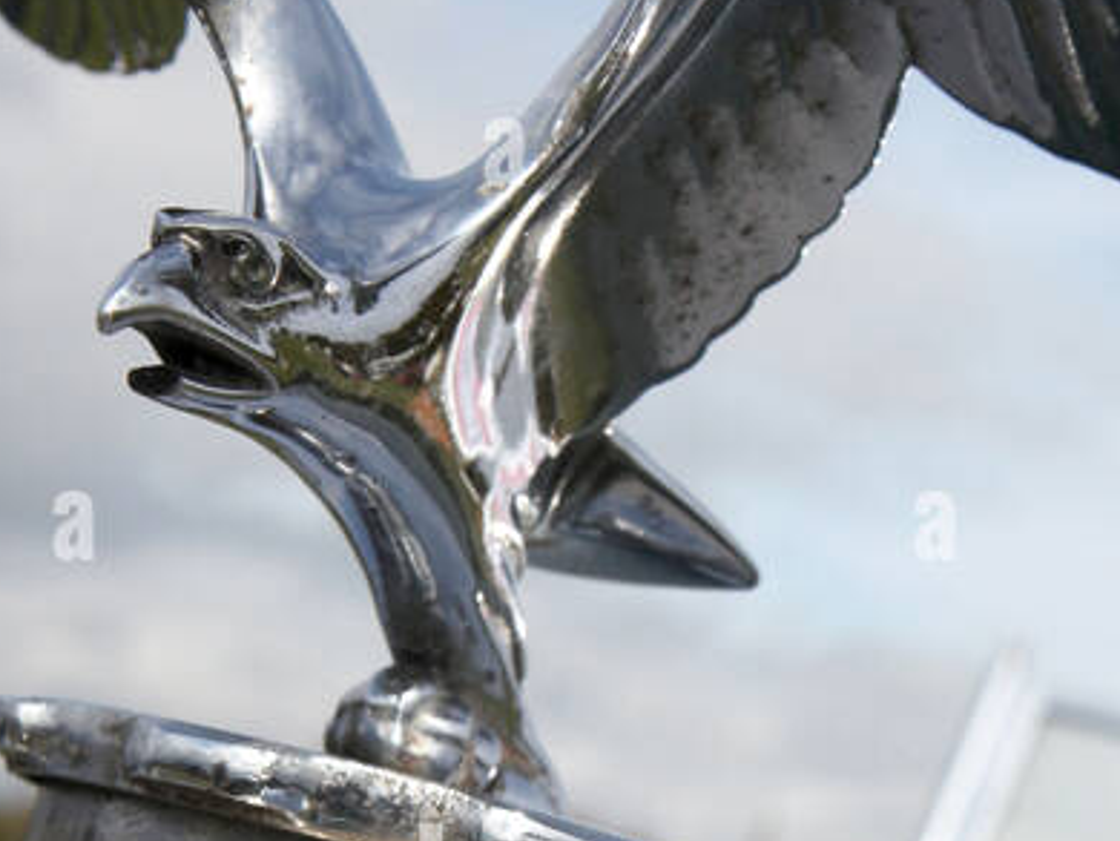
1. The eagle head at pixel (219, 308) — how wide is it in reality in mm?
17 millimetres
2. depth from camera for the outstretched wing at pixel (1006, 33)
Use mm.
368 millimetres
